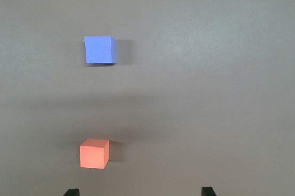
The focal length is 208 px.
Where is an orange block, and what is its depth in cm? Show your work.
Location: (94, 153)
Edge pixels: (94, 139), (94, 168)
Apparent span = 168 − 139 = 29 px
True span ≈ 8.0 cm
Distance from the camera = focal length × true span ÷ apparent span = 208 × 8.0 ÷ 29 = 57.4 cm
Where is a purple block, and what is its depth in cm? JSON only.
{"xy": [99, 49], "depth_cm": 46.6}
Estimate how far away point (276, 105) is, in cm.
55.1
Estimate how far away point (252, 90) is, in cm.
54.3
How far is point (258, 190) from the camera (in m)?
0.62
